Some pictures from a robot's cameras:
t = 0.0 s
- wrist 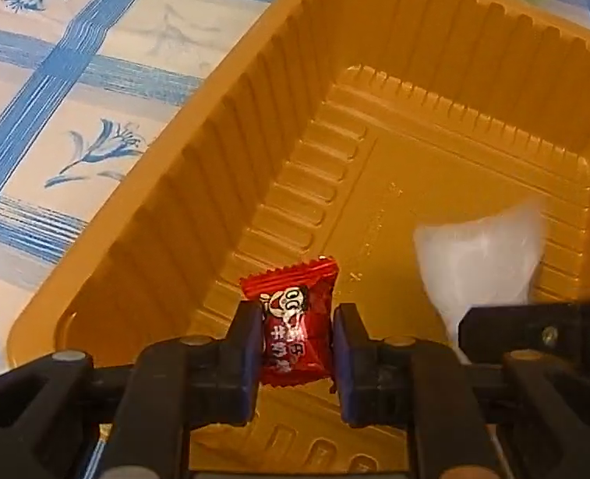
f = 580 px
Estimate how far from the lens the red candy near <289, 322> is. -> approximately 15.1 centimetres
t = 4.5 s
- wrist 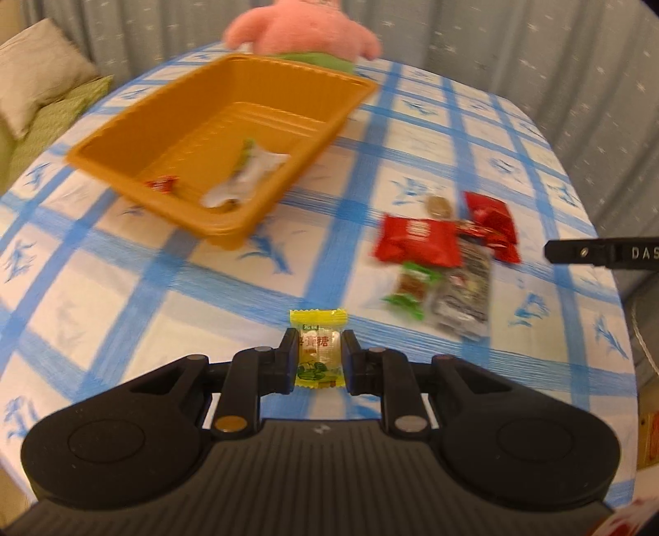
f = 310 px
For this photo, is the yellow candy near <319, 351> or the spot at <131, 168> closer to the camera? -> the yellow candy near <319, 351>
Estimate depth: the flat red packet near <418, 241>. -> approximately 22.0 centimetres
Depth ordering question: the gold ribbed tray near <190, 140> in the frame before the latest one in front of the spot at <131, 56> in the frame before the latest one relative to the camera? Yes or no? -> yes
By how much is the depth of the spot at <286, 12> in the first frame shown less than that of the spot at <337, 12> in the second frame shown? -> 8.4 centimetres
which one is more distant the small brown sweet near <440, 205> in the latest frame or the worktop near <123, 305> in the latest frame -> the small brown sweet
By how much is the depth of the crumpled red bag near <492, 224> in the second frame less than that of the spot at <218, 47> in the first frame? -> 8.1 centimetres
